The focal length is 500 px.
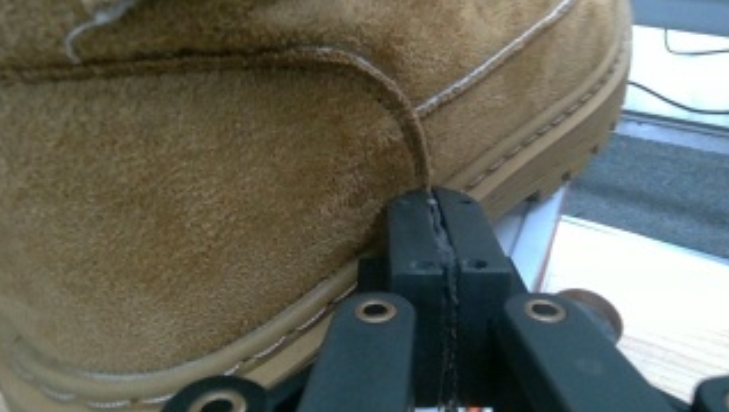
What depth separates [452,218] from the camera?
0.10m

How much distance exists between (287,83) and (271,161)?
16 mm

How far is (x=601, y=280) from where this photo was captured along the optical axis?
0.35 metres

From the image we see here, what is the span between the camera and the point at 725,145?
1.36 meters

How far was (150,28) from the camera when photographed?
7.0 centimetres

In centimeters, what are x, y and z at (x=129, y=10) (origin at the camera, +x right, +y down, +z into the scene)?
(-3.1, -2.6, 6.7)

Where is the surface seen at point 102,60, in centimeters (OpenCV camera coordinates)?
(-3.8, -2.1, 7.3)

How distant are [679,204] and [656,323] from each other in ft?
3.58

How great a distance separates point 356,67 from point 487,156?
0.05 meters

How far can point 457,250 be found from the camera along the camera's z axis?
8.5 cm

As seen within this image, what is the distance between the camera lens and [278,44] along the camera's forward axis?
0.313ft

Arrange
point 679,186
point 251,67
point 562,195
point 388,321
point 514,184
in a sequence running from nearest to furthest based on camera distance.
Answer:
1. point 388,321
2. point 251,67
3. point 514,184
4. point 562,195
5. point 679,186

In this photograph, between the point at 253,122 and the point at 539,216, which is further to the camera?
the point at 539,216

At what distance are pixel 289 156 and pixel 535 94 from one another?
81 millimetres

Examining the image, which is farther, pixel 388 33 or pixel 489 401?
pixel 388 33

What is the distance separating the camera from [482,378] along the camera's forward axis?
0.08 metres

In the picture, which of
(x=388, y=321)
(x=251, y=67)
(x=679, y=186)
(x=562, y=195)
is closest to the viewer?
(x=388, y=321)

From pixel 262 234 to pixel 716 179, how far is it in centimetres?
150.6

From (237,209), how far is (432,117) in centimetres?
4.9

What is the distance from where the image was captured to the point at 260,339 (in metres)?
0.09

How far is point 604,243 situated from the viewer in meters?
0.37

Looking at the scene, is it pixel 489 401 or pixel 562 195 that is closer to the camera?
pixel 489 401

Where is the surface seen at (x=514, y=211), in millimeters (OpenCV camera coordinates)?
(51, 2, 166)
